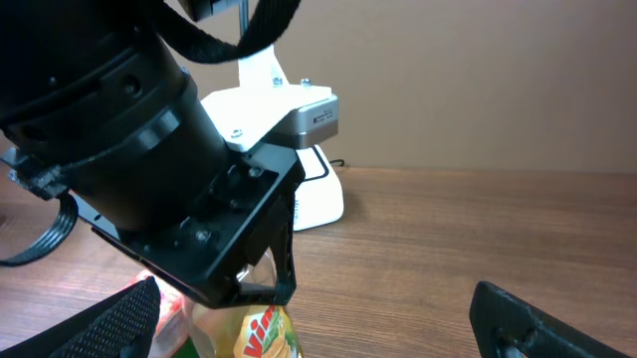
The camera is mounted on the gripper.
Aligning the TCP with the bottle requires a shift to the left.
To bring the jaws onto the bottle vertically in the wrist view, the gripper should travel 3.3 inches down.
